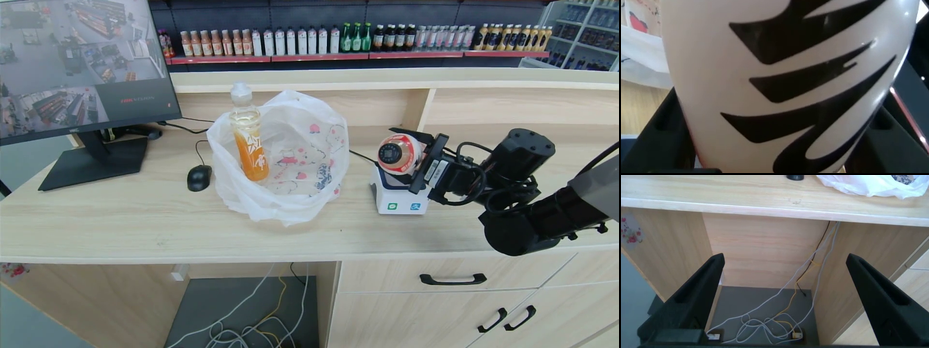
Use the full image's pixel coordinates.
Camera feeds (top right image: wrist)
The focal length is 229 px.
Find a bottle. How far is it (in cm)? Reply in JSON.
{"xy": [794, 65], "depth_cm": 5.4}
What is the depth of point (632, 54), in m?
0.193
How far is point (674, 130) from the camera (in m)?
0.080
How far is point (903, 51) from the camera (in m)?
0.060
